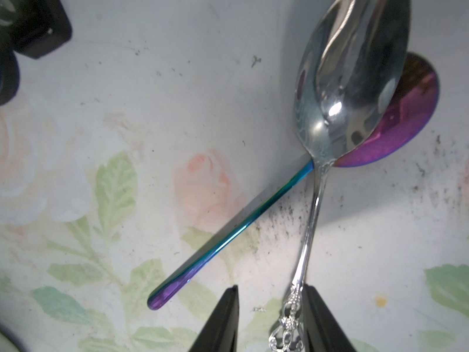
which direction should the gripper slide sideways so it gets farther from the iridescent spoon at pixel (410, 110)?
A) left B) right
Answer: A)
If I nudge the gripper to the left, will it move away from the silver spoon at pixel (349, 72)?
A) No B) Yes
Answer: B)
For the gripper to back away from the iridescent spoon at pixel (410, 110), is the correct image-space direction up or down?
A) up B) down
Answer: B)
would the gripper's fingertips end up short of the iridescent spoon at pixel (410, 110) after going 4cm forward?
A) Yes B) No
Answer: B)
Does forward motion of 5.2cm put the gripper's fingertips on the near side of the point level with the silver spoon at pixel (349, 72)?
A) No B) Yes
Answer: A)
